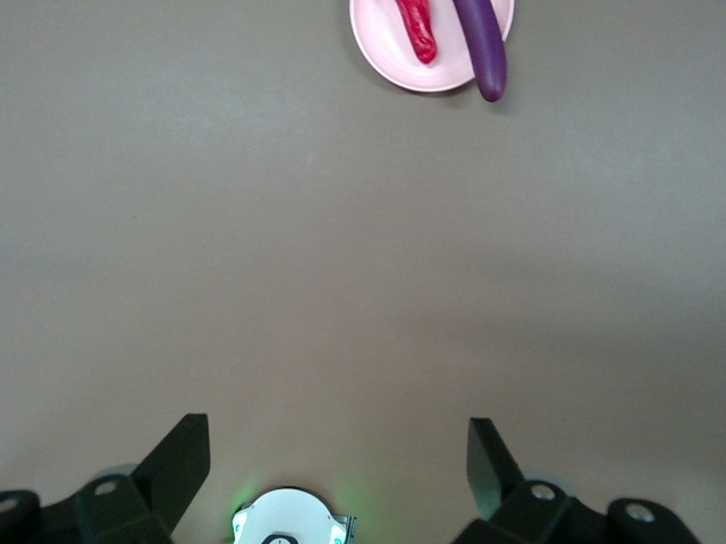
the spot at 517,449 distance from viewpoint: 27 inches
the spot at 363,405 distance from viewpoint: 27 inches
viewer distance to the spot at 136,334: 26 inches
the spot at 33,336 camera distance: 26 inches
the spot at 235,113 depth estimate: 23 inches
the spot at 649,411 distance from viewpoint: 26 inches
